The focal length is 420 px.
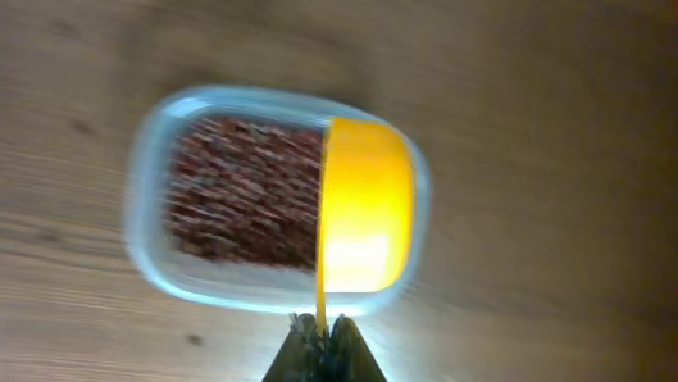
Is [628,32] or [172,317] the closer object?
[172,317]

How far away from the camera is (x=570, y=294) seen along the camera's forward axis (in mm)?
378

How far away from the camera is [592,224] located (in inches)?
14.69

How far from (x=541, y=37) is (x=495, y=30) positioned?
43mm

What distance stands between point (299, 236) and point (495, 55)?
21.0cm

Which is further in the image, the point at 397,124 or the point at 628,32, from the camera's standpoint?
the point at 628,32

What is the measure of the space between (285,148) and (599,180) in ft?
0.93

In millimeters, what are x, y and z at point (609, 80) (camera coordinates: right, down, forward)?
(231, -95, 356)

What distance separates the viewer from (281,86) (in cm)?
29.1

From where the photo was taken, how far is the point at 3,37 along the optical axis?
24.6 cm

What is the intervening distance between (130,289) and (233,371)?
9.8cm

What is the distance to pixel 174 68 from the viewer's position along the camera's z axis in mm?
272

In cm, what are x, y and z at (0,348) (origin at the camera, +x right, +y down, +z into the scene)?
(-22.5, 10.5, 27.2)

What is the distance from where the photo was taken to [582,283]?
38.0 cm

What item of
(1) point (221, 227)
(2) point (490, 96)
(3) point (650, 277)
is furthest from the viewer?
(3) point (650, 277)

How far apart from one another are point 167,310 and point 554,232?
1.053ft

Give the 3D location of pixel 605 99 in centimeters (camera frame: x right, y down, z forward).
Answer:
(22.9, -7.9, 35.8)

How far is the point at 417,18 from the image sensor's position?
308 millimetres

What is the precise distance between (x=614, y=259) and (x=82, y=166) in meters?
0.44

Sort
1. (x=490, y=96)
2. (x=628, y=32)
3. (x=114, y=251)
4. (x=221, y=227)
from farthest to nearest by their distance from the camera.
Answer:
(x=628, y=32)
(x=490, y=96)
(x=114, y=251)
(x=221, y=227)

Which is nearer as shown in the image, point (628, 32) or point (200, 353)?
point (200, 353)

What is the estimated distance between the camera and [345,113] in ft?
0.77

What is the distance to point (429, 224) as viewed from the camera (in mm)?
334
